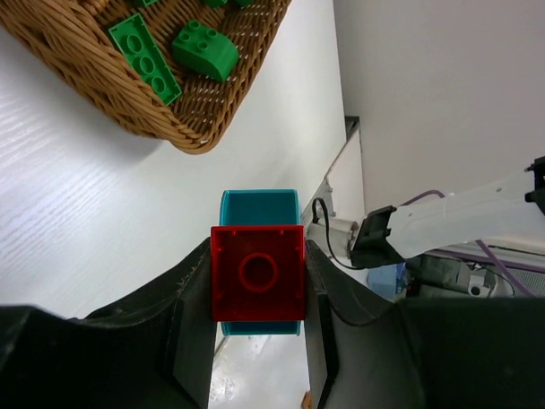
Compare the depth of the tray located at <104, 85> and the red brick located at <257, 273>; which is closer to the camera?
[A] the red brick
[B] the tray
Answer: A
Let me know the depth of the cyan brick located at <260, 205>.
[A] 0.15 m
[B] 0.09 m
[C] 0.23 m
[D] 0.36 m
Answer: A
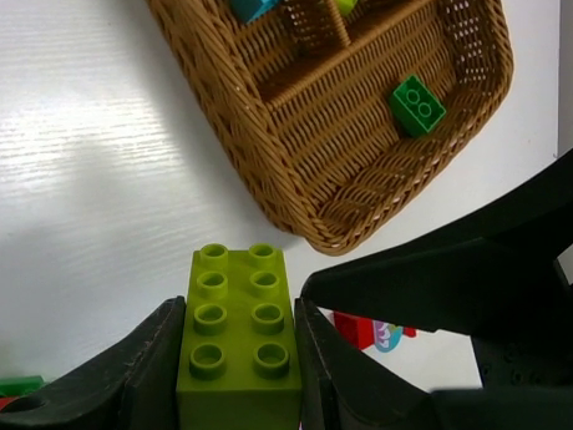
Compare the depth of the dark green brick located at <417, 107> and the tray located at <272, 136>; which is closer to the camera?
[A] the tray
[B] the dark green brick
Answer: A
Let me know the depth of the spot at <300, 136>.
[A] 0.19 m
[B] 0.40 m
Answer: B
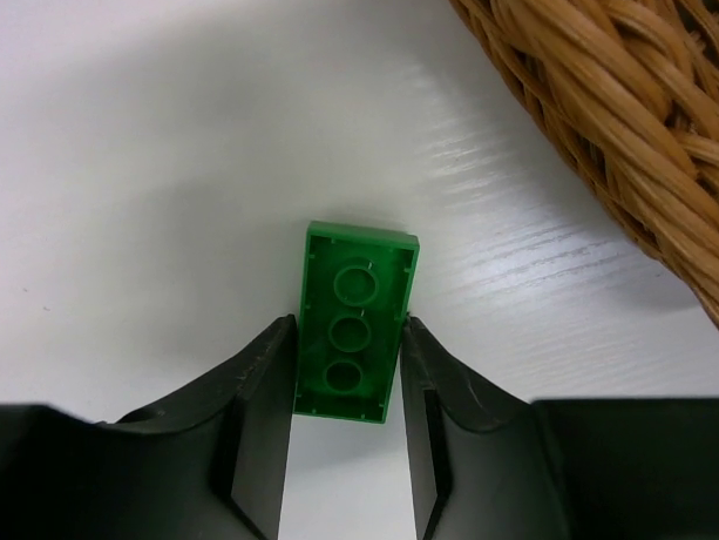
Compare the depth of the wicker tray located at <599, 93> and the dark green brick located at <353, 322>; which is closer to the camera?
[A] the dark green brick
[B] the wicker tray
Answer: B
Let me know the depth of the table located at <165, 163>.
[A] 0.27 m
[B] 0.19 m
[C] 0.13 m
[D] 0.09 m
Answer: C
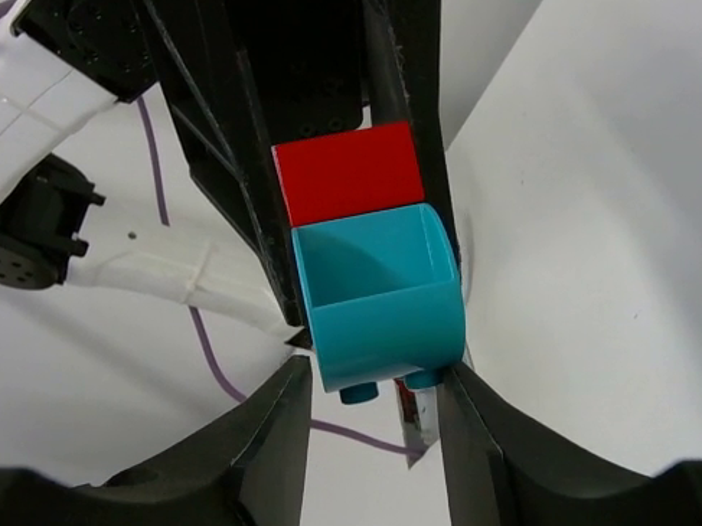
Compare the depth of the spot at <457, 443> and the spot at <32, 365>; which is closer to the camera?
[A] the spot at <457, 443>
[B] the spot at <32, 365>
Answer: A
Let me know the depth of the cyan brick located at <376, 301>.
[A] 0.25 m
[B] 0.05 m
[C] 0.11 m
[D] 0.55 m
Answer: C
